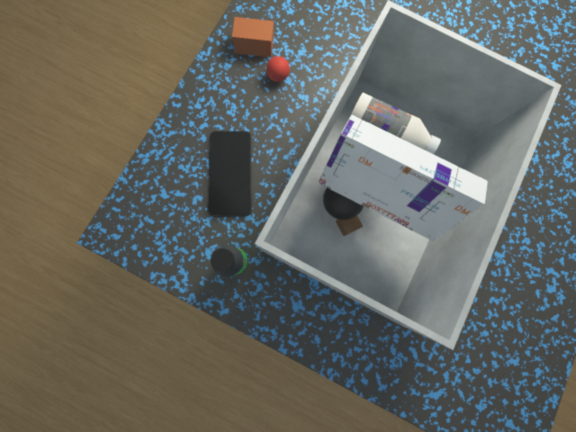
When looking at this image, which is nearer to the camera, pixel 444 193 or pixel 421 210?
pixel 444 193

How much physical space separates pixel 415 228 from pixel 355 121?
0.577 ft

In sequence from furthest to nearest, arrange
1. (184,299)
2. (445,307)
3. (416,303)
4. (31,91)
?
1. (31,91)
2. (184,299)
3. (416,303)
4. (445,307)

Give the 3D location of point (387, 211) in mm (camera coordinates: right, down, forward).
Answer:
(141, -7, 439)

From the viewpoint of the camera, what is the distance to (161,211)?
538 millimetres

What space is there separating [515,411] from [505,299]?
0.590 ft

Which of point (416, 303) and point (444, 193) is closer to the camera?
point (444, 193)

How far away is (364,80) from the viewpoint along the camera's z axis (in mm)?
585

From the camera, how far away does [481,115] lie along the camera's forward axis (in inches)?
20.58

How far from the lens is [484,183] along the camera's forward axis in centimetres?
37.6

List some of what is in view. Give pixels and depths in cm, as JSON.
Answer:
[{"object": "ball", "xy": [278, 68], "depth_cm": 54.6}, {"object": "phone", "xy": [229, 174], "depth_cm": 54.5}, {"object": "bottle", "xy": [229, 260], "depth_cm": 40.0}, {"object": "block", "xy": [253, 37], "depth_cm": 54.9}]

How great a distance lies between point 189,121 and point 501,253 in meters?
0.61

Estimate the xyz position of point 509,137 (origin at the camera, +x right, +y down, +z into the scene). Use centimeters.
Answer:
(33.0, -11.7, 45.9)

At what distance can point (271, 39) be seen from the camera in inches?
21.65

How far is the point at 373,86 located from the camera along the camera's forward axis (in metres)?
0.59

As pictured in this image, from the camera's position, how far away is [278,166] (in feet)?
1.83

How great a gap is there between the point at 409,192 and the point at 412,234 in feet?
0.58

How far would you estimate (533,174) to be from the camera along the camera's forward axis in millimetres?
576
